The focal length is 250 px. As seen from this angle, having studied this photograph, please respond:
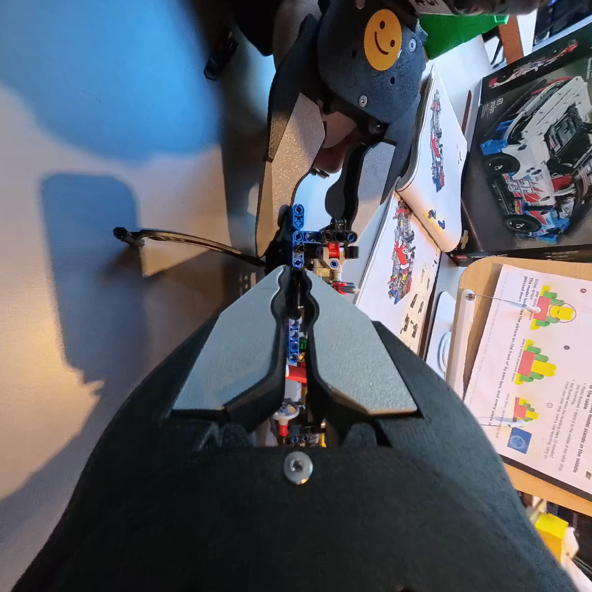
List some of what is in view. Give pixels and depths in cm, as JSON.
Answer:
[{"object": "wooden board", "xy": [480, 279], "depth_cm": 41.1}, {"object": "model", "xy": [320, 246], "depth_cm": 16.0}, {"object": "booklet", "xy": [400, 272], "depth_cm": 39.8}]

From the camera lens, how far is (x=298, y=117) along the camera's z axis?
148mm

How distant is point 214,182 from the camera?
0.212 meters

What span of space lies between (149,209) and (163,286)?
5.7 centimetres

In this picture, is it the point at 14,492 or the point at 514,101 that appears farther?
the point at 514,101

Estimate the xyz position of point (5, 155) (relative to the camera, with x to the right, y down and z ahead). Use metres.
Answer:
(-0.163, -0.079, 0.139)

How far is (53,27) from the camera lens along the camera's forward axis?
0.148 m

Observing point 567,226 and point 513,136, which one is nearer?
point 567,226

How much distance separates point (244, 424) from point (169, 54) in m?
0.261

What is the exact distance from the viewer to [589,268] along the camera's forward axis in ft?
1.199

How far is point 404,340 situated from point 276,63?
1.299 ft

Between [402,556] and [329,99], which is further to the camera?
[329,99]

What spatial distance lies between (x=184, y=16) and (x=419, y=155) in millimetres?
322

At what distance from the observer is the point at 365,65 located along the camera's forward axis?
145 millimetres

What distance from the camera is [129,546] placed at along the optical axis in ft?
0.131

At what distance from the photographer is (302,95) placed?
144mm

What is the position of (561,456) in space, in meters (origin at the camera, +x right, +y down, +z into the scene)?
(0.368, 0.223, 0.344)

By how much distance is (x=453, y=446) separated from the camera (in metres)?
0.057
